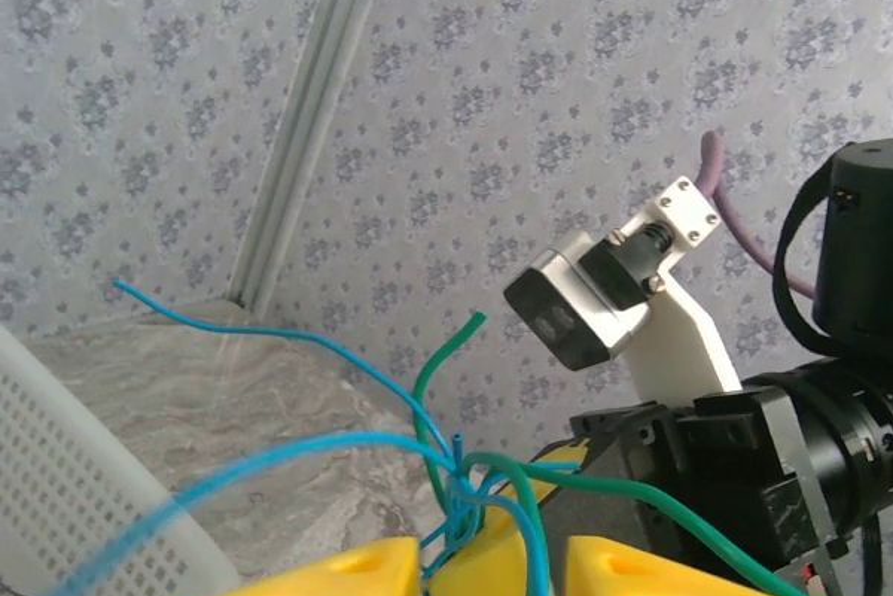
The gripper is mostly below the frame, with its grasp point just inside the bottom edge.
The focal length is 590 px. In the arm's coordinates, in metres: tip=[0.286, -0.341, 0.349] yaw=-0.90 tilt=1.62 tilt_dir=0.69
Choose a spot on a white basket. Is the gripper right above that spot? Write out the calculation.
White basket: pixel (75, 486)
Where the gripper would land: below the image
Offset right in the image ~ -0.175 m
Offset up in the image ~ 0.225 m
Image right, in the arm's axes = (cos(yaw), sin(yaw)) = (cos(-0.90), sin(-0.90)) = (0.622, -0.783)
Image up, in the arm's axes = (-sin(yaw), cos(yaw)) = (0.783, 0.622)
Move = offset right * image right + offset up * image up = -0.175 * (0.622, -0.783) + 0.225 * (0.783, 0.622) = (0.067, 0.277) m
Goal = tip + move = (0.286, -0.341) + (0.067, 0.277) = (0.353, -0.064) m
Distance to move = sqrt(0.067**2 + 0.277**2) = 0.285 m
Lined up (within 0.02 m)? 0.285 >= 0.02, so no
